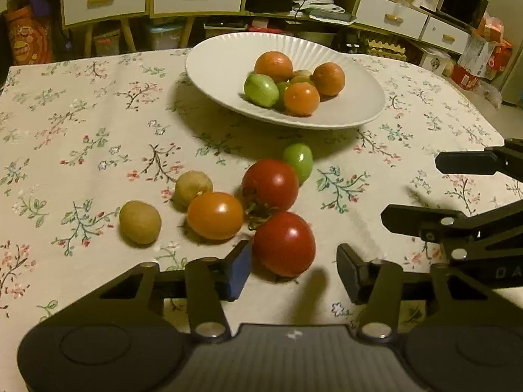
- the orange tomato @ (215, 215) width: 1.4in
- range the red tomato @ (284, 242) to the orange tomato @ (215, 215): 1.7in
- the red tomato @ (284, 242) span across: 1.4in
- the red tomato @ (284, 242) z-depth: 6.1in
- depth order the green fruit @ (297, 155) vs the white plate - farther: The white plate
